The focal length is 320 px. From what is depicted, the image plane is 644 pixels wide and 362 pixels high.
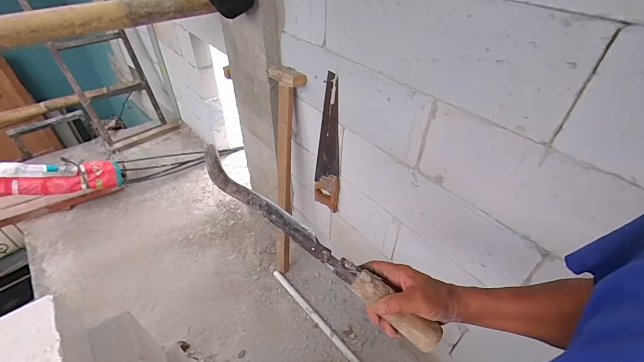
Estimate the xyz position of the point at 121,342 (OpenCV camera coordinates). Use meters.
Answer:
(-0.315, 0.254, 0.502)

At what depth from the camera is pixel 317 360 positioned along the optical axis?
123.3cm

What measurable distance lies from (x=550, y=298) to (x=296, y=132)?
968mm

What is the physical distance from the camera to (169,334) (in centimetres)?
129.4

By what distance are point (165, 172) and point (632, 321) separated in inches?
83.79

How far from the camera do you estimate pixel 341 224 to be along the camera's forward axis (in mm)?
1236

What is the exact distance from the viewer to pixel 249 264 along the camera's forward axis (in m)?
1.55

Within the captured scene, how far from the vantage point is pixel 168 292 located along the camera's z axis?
1419 millimetres

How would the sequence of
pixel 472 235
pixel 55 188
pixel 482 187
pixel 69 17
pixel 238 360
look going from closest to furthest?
pixel 482 187 < pixel 472 235 < pixel 69 17 < pixel 238 360 < pixel 55 188

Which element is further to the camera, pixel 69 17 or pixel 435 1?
pixel 69 17

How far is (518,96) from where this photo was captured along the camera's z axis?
21.43 inches

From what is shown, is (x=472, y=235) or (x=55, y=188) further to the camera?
(x=55, y=188)

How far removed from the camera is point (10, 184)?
1472 mm

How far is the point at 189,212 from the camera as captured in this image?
180.5 centimetres

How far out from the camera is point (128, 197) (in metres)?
1.84

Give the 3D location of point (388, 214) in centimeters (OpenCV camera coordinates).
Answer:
(20.3, 10.1, 97.3)

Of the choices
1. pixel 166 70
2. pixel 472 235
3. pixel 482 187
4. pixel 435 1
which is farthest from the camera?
pixel 166 70

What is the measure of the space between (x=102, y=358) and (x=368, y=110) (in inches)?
29.21

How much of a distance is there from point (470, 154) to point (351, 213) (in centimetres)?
55.4

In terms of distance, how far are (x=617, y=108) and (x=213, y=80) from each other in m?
1.83

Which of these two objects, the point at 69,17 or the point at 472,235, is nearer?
the point at 472,235

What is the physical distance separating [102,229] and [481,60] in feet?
6.40

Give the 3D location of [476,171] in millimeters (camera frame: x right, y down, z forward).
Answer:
(328, -19, 678)
